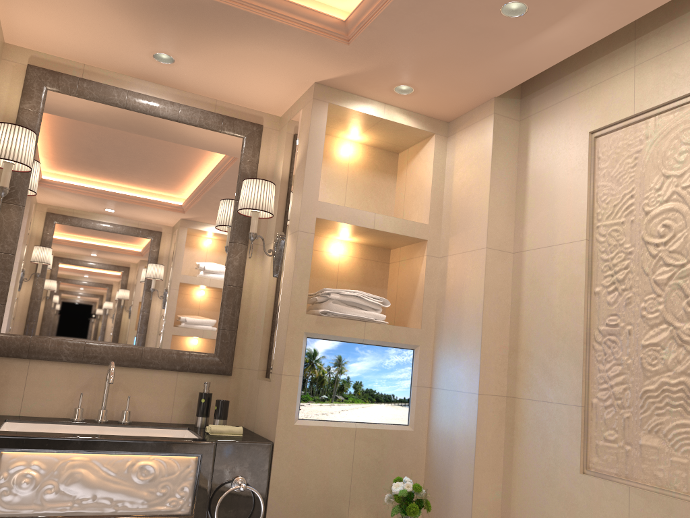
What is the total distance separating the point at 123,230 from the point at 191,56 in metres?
0.86

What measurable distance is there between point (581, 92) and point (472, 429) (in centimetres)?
149

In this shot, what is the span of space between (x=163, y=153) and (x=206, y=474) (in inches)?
60.4

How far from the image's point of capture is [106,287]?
277 centimetres

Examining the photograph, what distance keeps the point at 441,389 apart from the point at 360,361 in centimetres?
41

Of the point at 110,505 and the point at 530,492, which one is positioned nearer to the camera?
the point at 110,505

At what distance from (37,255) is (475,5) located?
211cm

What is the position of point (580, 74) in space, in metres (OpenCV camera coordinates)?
(0.99, -0.78, 2.52)

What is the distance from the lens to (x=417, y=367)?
2.88 m

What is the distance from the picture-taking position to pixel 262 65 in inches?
106

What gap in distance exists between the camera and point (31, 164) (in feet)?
8.09

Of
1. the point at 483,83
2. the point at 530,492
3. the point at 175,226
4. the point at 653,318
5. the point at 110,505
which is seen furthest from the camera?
the point at 175,226

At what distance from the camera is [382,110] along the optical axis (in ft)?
9.71

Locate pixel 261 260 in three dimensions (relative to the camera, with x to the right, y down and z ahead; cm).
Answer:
(-43, 1, 312)

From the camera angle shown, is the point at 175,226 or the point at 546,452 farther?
the point at 175,226

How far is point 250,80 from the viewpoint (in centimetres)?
287

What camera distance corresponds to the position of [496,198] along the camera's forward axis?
2.72 m

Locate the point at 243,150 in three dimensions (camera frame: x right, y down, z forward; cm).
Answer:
(-53, -57, 312)

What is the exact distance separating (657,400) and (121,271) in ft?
7.48

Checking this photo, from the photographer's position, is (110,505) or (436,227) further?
(436,227)

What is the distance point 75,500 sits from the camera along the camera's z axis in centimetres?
217

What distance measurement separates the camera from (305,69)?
8.88ft

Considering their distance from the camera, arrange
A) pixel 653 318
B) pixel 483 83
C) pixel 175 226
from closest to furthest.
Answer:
pixel 653 318 < pixel 483 83 < pixel 175 226
